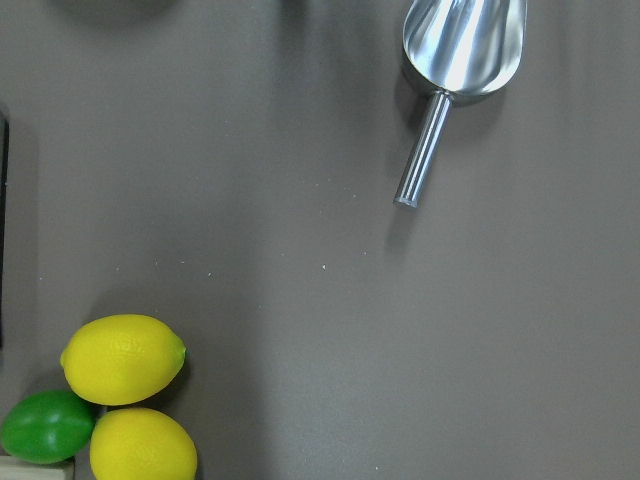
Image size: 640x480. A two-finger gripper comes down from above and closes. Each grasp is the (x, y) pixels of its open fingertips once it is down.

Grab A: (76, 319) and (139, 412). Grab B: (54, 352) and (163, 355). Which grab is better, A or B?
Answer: A

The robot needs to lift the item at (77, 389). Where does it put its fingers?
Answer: [[123, 411], [129, 300]]

